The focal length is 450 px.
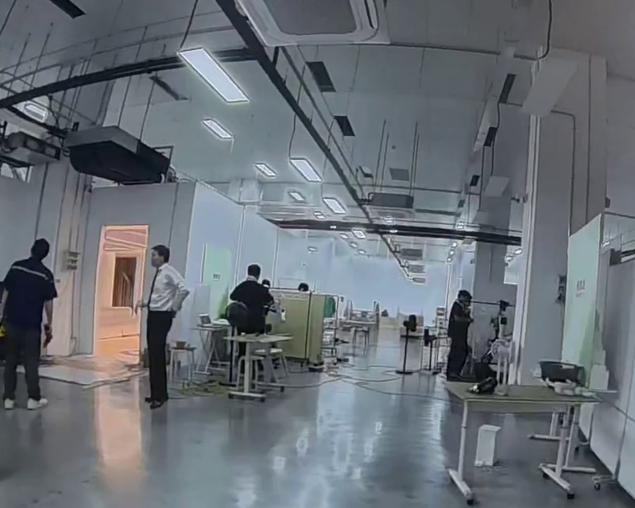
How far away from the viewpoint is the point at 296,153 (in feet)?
25.255

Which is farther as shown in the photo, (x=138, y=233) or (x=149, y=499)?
(x=138, y=233)

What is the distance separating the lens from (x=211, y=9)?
4320 mm

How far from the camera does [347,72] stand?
268.74 inches

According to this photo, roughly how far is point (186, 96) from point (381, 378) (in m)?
5.435

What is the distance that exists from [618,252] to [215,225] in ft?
19.894

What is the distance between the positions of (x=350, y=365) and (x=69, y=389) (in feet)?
12.964

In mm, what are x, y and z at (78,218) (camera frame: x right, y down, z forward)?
(-4195, -788, 7439)

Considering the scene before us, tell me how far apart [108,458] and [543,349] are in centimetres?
489.3

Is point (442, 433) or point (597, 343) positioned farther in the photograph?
point (442, 433)

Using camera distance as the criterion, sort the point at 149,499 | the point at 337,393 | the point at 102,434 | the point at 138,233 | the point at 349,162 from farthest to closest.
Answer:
the point at 349,162 > the point at 138,233 > the point at 337,393 > the point at 102,434 > the point at 149,499

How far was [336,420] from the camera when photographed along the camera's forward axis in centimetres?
449.9

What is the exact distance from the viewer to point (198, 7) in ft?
14.209

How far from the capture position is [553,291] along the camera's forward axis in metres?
5.140

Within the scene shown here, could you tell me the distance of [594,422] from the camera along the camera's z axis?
322.0 cm

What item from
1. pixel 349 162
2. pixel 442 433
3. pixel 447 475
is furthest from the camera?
pixel 349 162

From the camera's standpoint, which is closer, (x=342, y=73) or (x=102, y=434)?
(x=102, y=434)

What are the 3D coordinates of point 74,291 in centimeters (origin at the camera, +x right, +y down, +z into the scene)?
(-423.9, 42.6, 730.5)

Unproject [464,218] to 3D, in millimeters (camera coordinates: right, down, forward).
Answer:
(2365, -635, 7186)

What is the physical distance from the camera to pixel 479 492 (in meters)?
2.616

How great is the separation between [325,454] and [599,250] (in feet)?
9.264

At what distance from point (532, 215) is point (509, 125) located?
1.744 metres

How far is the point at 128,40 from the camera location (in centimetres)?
508.7
